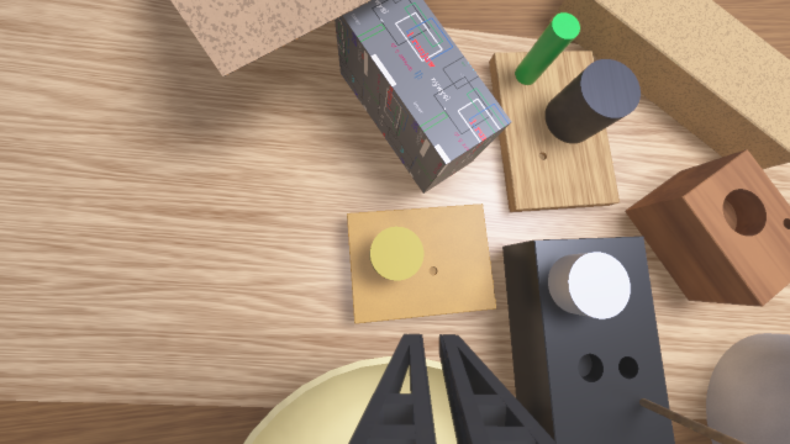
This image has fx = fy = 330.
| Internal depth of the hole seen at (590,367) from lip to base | 0.009 meters |
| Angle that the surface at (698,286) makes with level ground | 90° |
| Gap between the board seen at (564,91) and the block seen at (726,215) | 0.012 meters |
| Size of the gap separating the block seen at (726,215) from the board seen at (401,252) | 0.106 meters |
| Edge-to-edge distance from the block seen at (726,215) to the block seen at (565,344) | 0.034 meters |
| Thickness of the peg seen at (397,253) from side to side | 0.029 meters |
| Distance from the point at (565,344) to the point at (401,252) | 0.097 meters |
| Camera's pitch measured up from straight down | 10° |
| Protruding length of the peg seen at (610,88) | 0.038 meters |
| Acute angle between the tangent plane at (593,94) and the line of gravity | 90° |
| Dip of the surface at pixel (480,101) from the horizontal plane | 0° |
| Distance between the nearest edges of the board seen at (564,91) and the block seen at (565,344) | 0.022 meters |
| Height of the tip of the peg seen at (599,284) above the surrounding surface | 0.018 meters |
